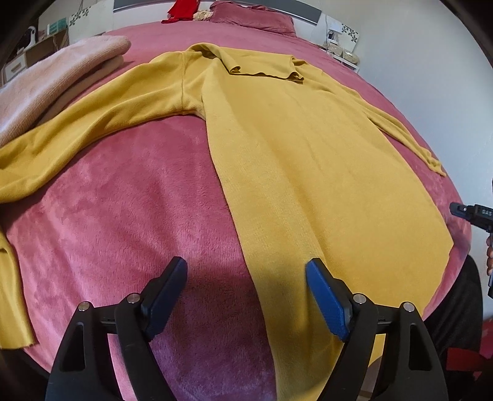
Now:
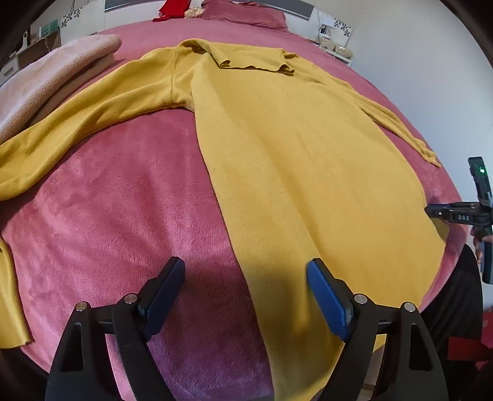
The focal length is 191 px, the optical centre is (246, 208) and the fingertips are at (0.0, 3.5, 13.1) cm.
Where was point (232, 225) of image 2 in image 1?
[246, 239]
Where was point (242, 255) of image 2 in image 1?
[253, 268]
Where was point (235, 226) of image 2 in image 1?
[249, 240]
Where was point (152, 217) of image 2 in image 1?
[162, 227]
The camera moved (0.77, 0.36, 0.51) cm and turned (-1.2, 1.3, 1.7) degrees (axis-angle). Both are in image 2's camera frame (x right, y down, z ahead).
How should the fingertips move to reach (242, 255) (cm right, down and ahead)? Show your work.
Same point in image 1: (253, 268)
Lens distortion: small
Corrected for the turn = (253, 268) rotated by (1.2, -1.3, -1.7) degrees = (250, 263)
Disparity in x = 250 − 242 = 8 px, too small to triangulate
Estimated depth ≈ 11.3 cm
Right of the camera = (x − centre x) × depth / focal length = (242 − 246) × 11.3 / 191 = -0.2 cm
Down from the camera = (y − centre y) × depth / focal length = (255 − 208) × 11.3 / 191 = 2.8 cm
Offset = (right, down, depth) − fingertips = (-0.2, 2.8, 11.3) − (0.0, 3.5, 13.1) = (-0.2, -0.7, -1.8) cm
Between the fingers? maybe
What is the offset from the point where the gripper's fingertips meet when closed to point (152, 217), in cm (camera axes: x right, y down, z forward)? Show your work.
Same point in image 1: (162, 227)
Lens distortion: too large to triangulate
Estimated depth ≈ 12.1 cm
Right of the camera ≈ -6.5 cm
Down from the camera ≈ 0.6 cm
Offset = (right, down, depth) − fingertips = (-6.5, 0.6, 12.1) − (0.0, 3.5, 13.1) = (-6.5, -2.9, -1.0) cm
Between the fingers? no
